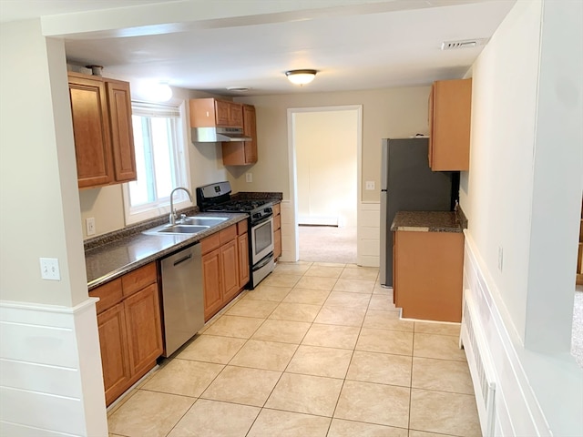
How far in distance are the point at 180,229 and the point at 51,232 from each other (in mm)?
2089

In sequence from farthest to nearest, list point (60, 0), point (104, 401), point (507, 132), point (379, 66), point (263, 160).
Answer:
point (263, 160)
point (379, 66)
point (104, 401)
point (507, 132)
point (60, 0)

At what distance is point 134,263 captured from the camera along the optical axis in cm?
288

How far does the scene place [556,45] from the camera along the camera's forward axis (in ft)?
4.67

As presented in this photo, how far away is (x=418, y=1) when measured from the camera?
1.51 metres

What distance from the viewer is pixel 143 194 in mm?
4156

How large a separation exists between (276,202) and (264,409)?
11.0ft

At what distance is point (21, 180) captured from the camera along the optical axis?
2109 mm

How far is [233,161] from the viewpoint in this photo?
560 centimetres

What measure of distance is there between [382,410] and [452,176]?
267cm

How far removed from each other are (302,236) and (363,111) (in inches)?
114

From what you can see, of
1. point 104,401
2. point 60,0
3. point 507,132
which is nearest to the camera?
point 60,0

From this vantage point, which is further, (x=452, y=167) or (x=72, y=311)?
(x=452, y=167)

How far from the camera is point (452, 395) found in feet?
9.23

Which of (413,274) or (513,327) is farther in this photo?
(413,274)

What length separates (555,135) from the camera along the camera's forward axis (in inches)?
57.5

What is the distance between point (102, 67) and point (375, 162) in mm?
3340

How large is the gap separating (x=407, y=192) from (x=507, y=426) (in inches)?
122

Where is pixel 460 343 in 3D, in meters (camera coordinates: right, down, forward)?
(1.33, 0.99, 3.44)

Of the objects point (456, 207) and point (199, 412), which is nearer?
point (199, 412)

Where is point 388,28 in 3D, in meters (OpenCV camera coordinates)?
(0.53, -1.04, 2.37)

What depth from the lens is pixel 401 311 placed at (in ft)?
13.6

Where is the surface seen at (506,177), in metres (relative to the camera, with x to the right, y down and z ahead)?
(1.00, -0.19, 2.01)
